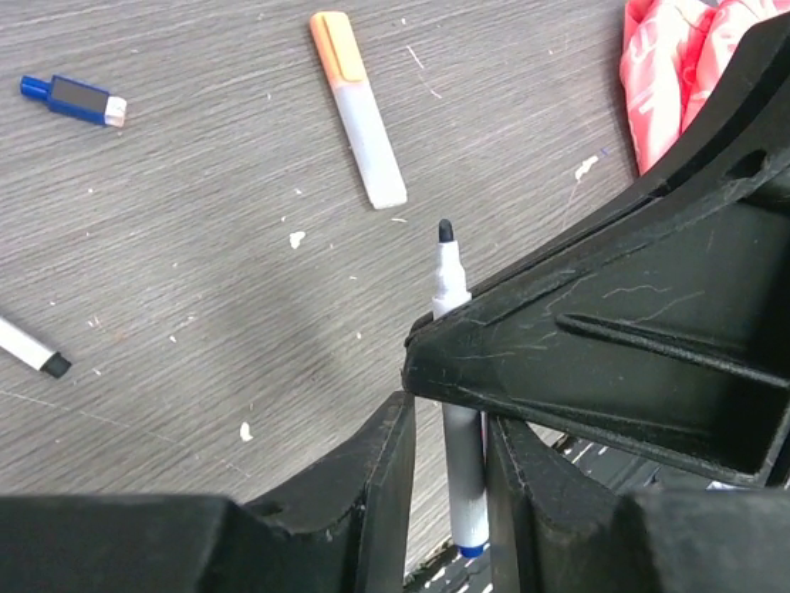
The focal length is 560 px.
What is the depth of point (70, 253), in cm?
25.1
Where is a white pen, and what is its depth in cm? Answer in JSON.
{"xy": [465, 461], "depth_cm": 13.6}
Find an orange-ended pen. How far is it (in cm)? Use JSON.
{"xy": [333, 33], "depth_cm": 31.5}
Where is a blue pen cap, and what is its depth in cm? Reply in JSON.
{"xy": [36, 90], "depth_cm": 24.6}
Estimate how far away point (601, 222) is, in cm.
12.8
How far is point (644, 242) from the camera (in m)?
0.113
